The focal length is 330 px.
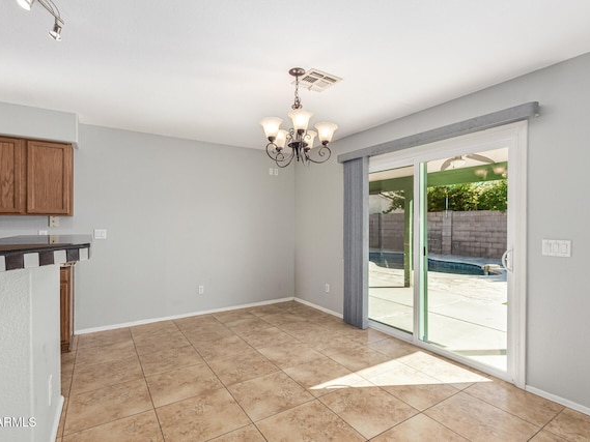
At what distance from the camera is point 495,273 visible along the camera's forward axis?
9.72ft

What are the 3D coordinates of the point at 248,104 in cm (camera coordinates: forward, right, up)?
(324, -47, 117)

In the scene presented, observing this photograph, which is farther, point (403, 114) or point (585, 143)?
point (403, 114)

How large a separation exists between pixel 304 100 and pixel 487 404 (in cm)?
294

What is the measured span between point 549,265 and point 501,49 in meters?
1.63

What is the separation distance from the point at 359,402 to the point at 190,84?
2.91 m

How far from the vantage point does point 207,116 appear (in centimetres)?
364

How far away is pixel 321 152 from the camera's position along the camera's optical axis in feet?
15.8

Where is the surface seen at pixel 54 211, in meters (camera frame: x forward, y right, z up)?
(3.55, -2.63, 0.10)

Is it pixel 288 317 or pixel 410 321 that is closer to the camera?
pixel 410 321

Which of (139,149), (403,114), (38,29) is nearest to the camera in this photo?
(38,29)

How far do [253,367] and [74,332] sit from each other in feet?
7.83

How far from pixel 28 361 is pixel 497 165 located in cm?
349

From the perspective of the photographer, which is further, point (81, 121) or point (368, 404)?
point (81, 121)

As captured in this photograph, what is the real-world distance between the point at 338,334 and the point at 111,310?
284 cm

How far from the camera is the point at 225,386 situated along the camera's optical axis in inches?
104

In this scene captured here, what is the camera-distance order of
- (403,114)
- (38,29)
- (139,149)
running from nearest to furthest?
1. (38,29)
2. (403,114)
3. (139,149)

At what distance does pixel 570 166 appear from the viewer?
2361 mm

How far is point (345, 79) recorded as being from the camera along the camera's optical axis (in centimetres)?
270

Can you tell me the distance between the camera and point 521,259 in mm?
2650

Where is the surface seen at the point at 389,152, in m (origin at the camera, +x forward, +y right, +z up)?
(3.76, 1.09, 0.79)

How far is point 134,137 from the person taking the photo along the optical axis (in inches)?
166

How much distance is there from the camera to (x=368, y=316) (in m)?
4.21
